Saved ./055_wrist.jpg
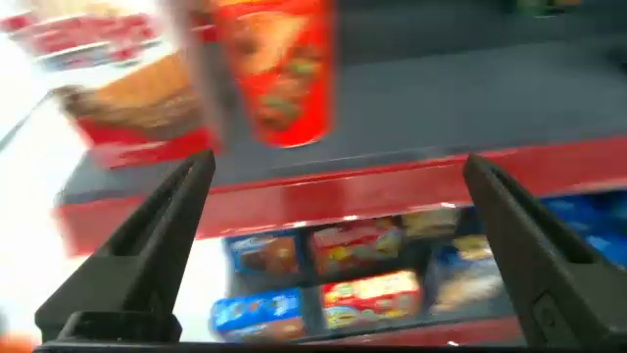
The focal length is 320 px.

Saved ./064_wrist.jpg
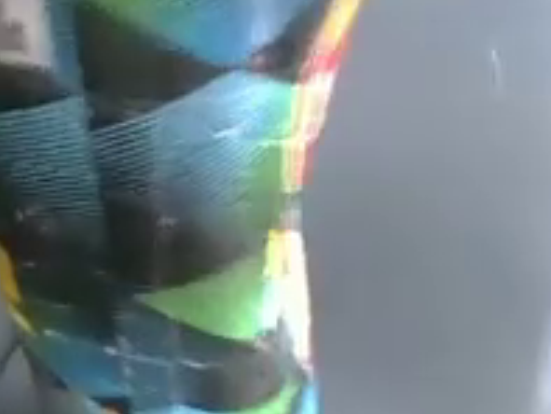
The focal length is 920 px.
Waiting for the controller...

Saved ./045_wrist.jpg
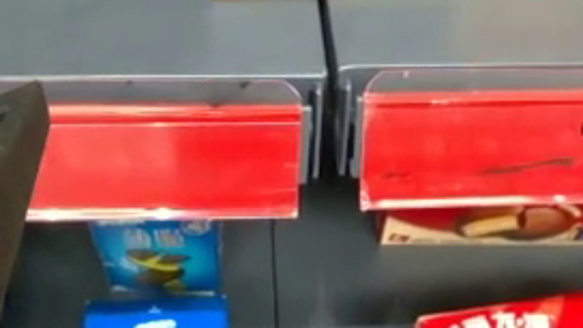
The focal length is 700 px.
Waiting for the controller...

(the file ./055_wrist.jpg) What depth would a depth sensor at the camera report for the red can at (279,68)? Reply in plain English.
In camera coordinates, the red can at (279,68) has a depth of 20.7 cm.
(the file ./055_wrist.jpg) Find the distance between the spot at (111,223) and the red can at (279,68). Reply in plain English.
A straight line from the spot at (111,223) to the red can at (279,68) would be 16.0 cm long.
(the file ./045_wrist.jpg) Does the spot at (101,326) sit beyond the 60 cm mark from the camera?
nope
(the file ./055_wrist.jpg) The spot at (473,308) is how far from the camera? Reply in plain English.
The estimated depth of the spot at (473,308) from the camera is 53.3 cm.
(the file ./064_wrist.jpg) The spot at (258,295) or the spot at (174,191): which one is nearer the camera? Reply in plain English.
Checking the spot at (258,295) against the spot at (174,191), the one with less depth is the spot at (174,191).
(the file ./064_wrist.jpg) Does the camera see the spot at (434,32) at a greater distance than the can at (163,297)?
yep
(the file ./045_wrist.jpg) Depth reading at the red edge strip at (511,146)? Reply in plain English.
From the lens, the red edge strip at (511,146) is about 22.4 cm away.
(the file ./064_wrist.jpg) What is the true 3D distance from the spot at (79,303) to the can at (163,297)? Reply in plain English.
A straight line from the spot at (79,303) to the can at (163,297) would be 1.2 cm long.
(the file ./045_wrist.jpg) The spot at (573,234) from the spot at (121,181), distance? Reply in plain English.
The spot at (573,234) and the spot at (121,181) sit about 50.1 cm from each other.
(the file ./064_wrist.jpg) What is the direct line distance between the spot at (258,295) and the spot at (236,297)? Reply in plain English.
The segment joining the spot at (258,295) and the spot at (236,297) has a length of 0.4 cm.
